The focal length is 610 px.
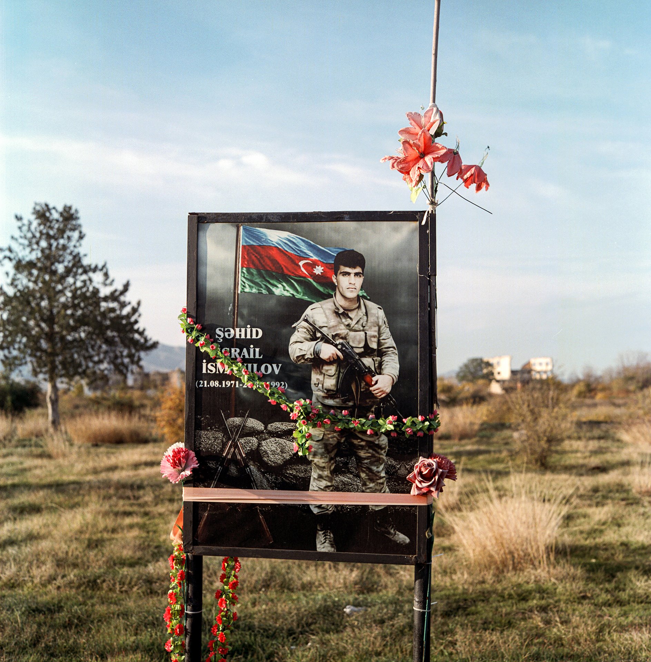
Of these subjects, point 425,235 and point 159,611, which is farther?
point 159,611

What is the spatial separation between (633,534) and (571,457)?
5570mm

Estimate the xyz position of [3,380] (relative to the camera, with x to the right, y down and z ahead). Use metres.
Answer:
(-11.25, 1.74, 21.39)

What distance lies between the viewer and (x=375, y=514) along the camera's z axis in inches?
118

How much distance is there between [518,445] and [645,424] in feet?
10.3

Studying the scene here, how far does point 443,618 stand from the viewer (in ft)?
16.0

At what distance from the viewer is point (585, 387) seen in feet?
112

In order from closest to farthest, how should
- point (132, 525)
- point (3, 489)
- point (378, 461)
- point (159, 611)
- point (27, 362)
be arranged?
point (378, 461)
point (159, 611)
point (132, 525)
point (3, 489)
point (27, 362)

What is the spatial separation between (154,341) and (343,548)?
71.9ft

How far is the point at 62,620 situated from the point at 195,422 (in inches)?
104

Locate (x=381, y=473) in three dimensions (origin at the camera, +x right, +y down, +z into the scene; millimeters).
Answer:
(273, 702, 3000)

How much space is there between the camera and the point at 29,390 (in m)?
22.2

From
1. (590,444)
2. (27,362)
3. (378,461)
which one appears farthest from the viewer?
(27,362)

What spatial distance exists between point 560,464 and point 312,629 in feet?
28.4

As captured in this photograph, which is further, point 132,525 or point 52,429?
point 52,429

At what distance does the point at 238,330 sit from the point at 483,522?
13.7 ft

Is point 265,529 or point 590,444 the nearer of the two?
point 265,529

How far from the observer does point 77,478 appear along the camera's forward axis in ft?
35.4

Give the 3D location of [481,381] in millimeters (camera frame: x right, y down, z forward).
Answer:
(8102, 2644, 31766)

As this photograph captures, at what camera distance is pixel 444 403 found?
2417 centimetres

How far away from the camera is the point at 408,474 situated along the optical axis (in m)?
2.97

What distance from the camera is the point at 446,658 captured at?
416 cm

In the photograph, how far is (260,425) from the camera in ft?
10.0
